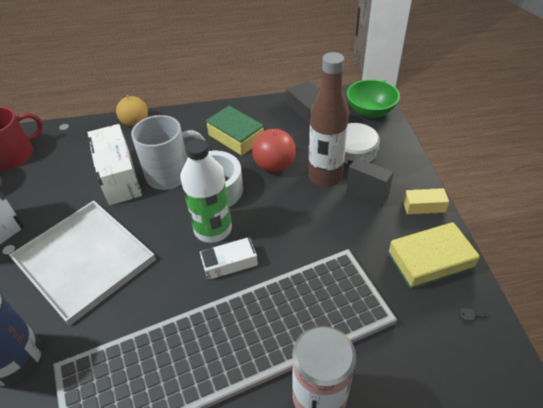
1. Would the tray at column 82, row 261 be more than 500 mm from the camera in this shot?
yes
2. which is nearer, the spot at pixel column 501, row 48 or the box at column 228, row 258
the box at column 228, row 258
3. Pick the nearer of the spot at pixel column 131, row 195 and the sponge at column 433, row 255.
the sponge at column 433, row 255
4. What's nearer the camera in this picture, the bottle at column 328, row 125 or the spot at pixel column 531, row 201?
the bottle at column 328, row 125
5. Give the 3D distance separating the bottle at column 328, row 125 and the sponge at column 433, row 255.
246 mm
